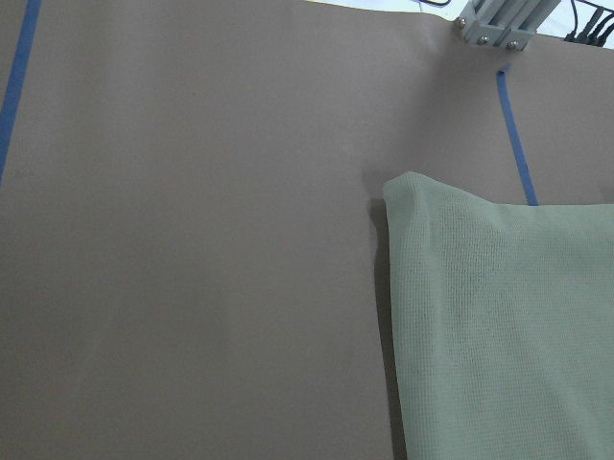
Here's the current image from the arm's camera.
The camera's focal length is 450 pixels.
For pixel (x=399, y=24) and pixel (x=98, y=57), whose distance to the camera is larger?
Pixel (x=399, y=24) is farther.
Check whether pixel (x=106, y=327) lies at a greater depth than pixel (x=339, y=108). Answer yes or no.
No
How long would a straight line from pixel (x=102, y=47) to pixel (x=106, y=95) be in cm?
It's about 4.4 cm.
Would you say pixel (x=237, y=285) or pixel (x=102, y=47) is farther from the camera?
Pixel (x=102, y=47), by depth.
